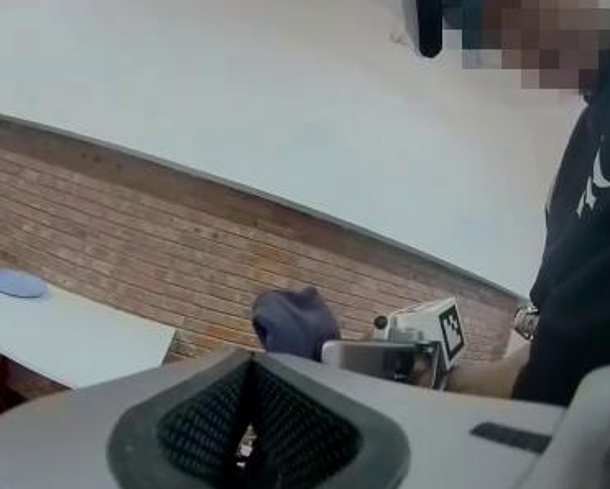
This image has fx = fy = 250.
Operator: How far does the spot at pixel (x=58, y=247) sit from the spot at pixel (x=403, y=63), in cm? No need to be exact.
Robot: 213 cm.
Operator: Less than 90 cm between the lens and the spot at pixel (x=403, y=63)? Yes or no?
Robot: No.
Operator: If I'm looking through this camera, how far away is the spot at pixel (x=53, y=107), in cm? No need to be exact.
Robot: 67 cm.
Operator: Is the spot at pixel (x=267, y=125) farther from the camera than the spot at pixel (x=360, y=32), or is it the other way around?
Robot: The spot at pixel (x=360, y=32).
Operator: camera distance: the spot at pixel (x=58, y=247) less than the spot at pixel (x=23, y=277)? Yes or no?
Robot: No.
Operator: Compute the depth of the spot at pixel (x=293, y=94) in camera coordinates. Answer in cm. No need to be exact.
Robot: 107 cm.
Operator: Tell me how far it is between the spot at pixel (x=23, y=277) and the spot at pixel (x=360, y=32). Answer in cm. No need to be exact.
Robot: 213 cm.
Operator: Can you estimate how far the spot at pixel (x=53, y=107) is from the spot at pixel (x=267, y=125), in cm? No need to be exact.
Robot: 103 cm.
